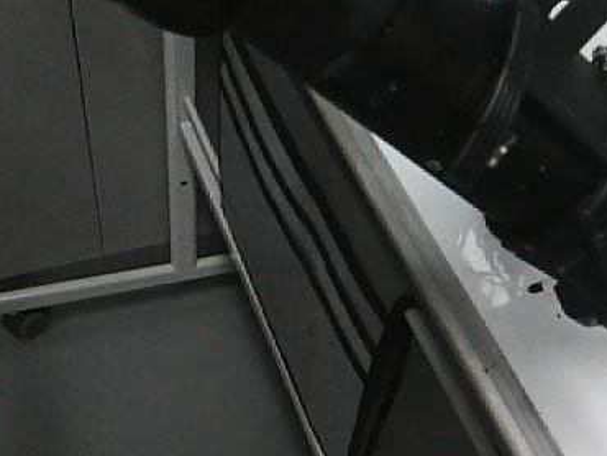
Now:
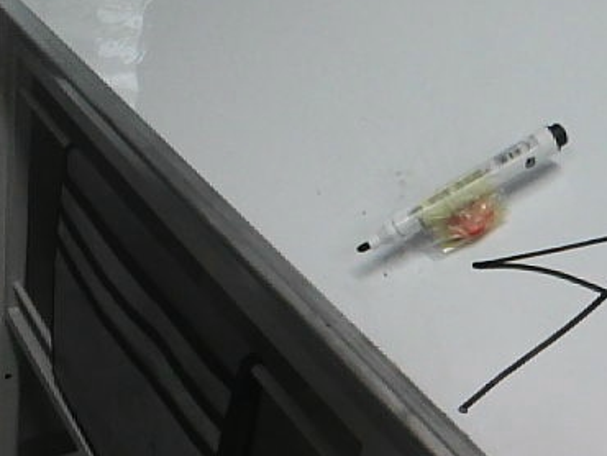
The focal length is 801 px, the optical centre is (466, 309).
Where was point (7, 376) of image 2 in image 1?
[183, 183]
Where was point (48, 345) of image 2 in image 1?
[216, 174]
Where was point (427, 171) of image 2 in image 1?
out of view
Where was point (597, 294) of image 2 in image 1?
out of view
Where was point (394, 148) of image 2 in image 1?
hidden
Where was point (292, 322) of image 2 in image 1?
[448, 345]
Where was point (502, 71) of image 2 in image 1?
out of view
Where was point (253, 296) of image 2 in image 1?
[409, 283]
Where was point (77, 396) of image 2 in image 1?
[243, 242]
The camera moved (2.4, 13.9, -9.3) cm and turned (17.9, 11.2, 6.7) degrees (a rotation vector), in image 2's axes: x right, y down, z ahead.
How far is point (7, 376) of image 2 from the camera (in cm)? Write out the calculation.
Match in image 1: (183, 183)
Lens distortion: small
With the camera's turn undone = (183, 183) rotated by (-17.9, -11.2, -6.7) degrees = (-11, 483)
Disparity in y = 483 − 376 = 107 px
Pixels from centre = 483 − 309 = 174 px
Depth = (focal length × move down − pixels from centre × move ahead) / disparity = (801 × 13.9 − 174 × (-9.3)) / 107 = (11133.9 − (-1618.2)) / 107 = 12752.1 / 107 = 119.2 cm
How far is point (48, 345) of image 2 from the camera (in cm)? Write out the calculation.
Match in image 1: (216, 174)
Lens distortion: small
With the camera's turn undone = (216, 174) rotated by (-17.9, -11.2, -6.7) degrees = (28, 469)
Disparity in y = 469 − 345 = 124 px
Pixels from centre = 469 − 309 = 160 px
Depth = (focal length × move down − pixels from centre × move ahead) / disparity = (801 × 13.9 − 160 × (-9.3)) / 124 = (11133.9 − (-1488)) / 124 = 12621.9 / 124 = 101.8 cm
